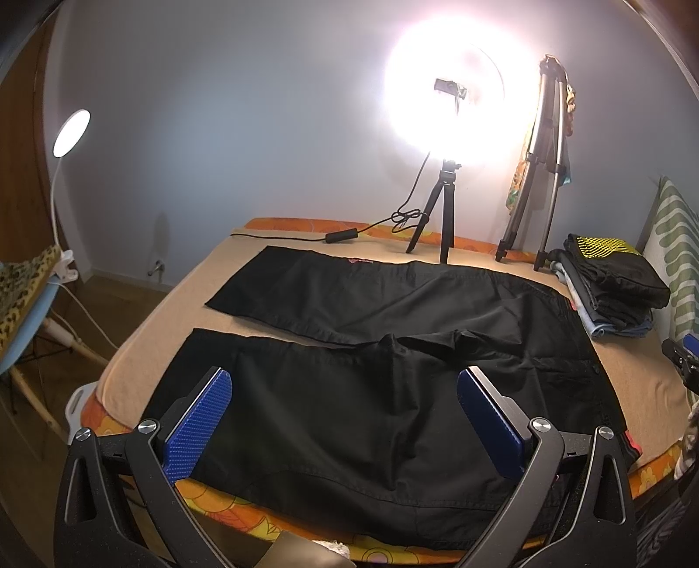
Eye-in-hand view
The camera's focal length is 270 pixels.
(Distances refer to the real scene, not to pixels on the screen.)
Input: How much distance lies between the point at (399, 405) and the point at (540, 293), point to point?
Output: About 36.0 cm
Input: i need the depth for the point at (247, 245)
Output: About 53.3 cm
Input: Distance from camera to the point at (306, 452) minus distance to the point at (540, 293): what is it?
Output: About -19.4 cm
